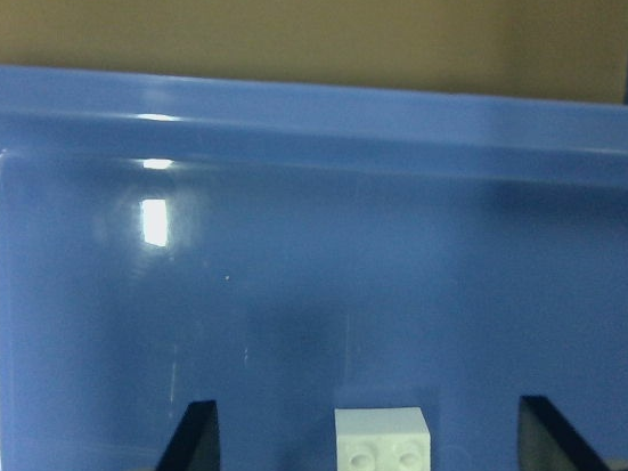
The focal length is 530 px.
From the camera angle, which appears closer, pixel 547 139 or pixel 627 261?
pixel 547 139

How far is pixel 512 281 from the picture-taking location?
0.19 meters

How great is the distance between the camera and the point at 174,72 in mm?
181

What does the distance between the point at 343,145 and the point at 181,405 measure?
0.11 meters

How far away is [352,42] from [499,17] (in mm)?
50

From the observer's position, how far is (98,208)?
187 mm

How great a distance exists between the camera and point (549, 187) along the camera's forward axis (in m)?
0.18

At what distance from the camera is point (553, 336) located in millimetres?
193

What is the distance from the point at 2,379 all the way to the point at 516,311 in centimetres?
19.0

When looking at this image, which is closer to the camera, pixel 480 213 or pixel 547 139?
pixel 547 139

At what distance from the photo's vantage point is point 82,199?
0.19 meters

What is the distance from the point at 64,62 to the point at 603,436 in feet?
0.78

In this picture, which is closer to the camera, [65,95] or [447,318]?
[65,95]

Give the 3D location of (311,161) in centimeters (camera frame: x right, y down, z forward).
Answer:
(-0.1, -2.6, 18.3)

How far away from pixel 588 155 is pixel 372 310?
0.09m

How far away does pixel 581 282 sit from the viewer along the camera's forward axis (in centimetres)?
18.9

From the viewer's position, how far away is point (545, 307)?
19.1 centimetres

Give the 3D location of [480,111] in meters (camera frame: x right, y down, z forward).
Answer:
(0.048, -0.036, 0.152)

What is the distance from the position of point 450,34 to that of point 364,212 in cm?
6.7

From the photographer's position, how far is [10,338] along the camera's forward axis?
0.638ft

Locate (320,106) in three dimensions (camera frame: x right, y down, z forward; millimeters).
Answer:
(2, -37, 150)
